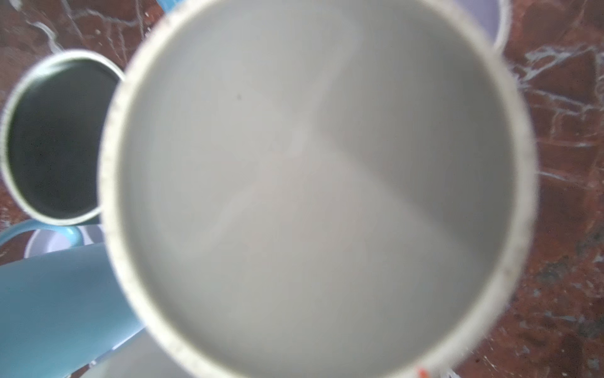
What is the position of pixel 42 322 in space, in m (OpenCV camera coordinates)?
(-0.141, 0.069, 0.119)

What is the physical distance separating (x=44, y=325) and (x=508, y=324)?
30.2 cm

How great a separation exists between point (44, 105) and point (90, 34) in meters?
0.188

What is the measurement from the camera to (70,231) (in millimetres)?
189

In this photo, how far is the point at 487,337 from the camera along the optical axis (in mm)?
158

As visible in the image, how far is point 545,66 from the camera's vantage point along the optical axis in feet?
0.534

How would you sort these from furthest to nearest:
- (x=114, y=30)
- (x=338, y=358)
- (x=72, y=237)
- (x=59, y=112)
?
1. (x=114, y=30)
2. (x=72, y=237)
3. (x=59, y=112)
4. (x=338, y=358)

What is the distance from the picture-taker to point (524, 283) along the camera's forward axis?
15.6 centimetres

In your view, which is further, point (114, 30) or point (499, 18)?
point (114, 30)

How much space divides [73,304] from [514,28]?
0.365 meters

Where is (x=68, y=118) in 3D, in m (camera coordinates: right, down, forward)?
(-0.112, -0.034, 0.106)

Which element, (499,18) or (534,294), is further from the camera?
(534,294)

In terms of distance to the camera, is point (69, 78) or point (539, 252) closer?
point (69, 78)

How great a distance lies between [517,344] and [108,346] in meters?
0.304

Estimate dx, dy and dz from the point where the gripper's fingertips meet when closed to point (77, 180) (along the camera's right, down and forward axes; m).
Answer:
(-0.103, -0.055, 0.007)

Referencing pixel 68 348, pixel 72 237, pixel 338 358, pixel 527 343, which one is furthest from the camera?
pixel 72 237

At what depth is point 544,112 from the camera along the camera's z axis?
0.161 meters

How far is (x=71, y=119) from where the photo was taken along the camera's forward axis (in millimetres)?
105

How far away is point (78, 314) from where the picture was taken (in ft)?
0.441

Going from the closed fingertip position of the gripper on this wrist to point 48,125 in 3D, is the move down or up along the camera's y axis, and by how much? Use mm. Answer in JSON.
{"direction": "up", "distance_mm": 81}

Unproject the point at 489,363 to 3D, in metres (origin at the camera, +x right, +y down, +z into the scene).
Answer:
(0.145, 0.120, 0.157)

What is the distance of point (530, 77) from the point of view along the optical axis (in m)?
0.164

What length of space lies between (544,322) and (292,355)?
21.4 cm

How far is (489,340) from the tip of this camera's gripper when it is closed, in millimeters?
168

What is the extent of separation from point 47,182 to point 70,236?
12.2 cm

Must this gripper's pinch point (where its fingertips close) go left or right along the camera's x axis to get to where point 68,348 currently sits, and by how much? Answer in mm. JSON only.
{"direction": "left", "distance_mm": 137}

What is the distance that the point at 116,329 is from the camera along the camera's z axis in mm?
160
